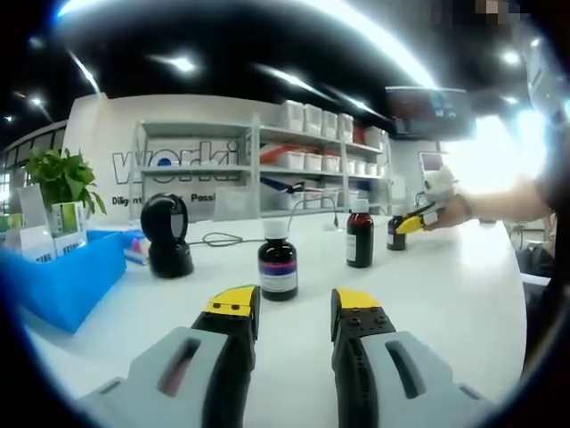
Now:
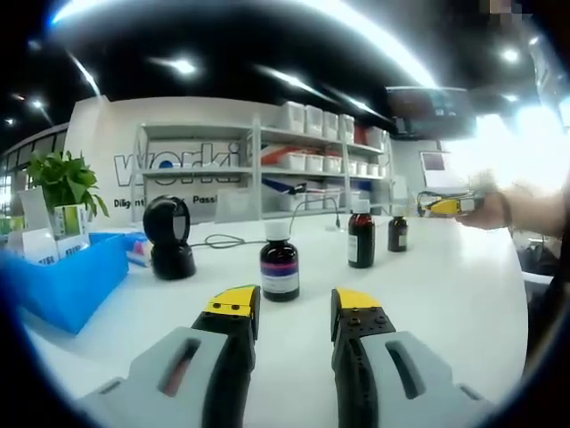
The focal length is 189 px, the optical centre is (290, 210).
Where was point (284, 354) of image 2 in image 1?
[283, 354]
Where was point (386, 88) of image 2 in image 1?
[386, 88]
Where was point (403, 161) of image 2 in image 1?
[401, 161]
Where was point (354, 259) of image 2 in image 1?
[353, 259]
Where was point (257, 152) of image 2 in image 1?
[256, 150]
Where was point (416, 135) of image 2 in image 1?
[415, 135]
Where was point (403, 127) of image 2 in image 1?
[402, 128]
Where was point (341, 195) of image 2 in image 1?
[339, 195]
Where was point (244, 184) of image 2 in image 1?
[242, 182]
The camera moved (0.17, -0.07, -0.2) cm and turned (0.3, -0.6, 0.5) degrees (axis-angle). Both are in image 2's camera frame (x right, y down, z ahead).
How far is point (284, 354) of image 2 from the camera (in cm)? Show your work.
In image 1: (283, 354)
Lens distortion: too large to triangulate
Depth by eye ≈ 11.7 cm
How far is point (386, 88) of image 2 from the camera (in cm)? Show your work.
In image 1: (386, 88)
Lens distortion: too large to triangulate
Depth by eye ≈ 91.8 cm
